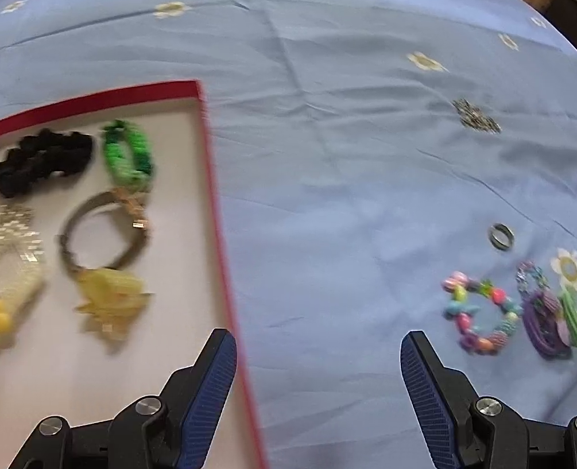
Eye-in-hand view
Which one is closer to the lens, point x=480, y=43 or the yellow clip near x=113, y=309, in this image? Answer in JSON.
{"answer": "yellow clip near x=113, y=309"}
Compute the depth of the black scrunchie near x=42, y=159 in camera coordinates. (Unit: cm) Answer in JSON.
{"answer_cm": 21.5}
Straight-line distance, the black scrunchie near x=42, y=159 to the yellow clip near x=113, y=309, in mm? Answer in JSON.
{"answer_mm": 143}
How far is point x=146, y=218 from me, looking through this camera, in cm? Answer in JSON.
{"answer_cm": 20.3}
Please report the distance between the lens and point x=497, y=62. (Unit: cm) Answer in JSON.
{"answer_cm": 44.1}
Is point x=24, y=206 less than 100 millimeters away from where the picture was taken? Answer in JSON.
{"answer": false}
